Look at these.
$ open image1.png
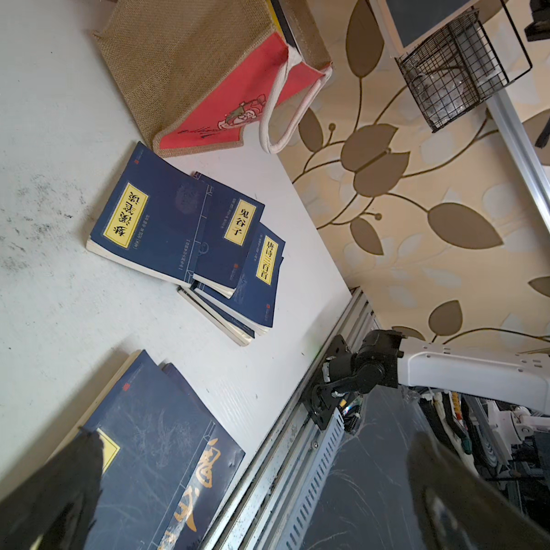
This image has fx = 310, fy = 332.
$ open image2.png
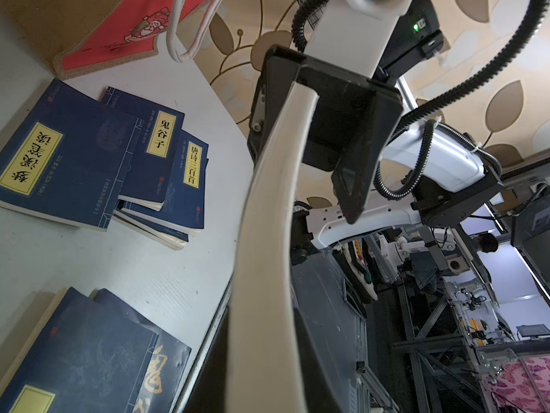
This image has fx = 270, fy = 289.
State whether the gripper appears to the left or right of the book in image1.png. right
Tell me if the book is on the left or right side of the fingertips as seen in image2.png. left
